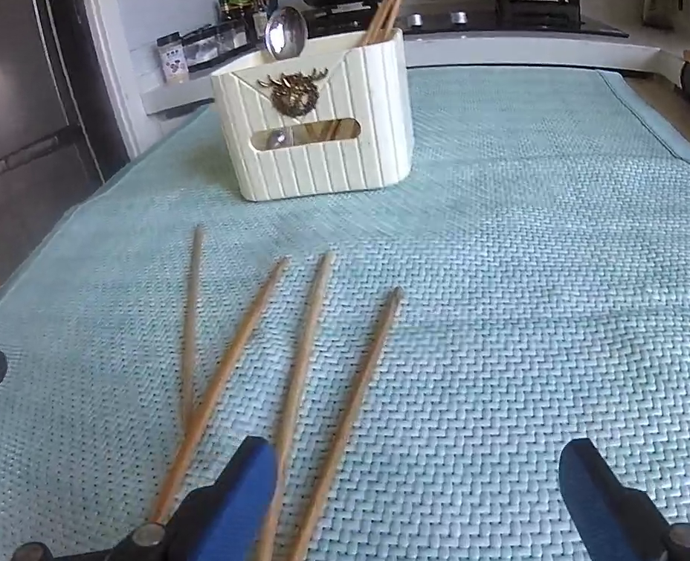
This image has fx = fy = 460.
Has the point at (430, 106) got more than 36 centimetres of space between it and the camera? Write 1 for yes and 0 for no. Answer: 1
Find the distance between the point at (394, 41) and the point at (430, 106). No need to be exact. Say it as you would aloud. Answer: twenty-five centimetres
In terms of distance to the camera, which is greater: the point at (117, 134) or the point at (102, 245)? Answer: the point at (117, 134)
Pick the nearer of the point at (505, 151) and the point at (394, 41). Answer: the point at (394, 41)
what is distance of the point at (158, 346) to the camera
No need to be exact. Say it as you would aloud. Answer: twenty-eight centimetres
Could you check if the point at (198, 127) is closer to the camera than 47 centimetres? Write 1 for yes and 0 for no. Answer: 0
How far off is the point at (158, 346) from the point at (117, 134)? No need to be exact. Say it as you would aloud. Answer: eighty centimetres
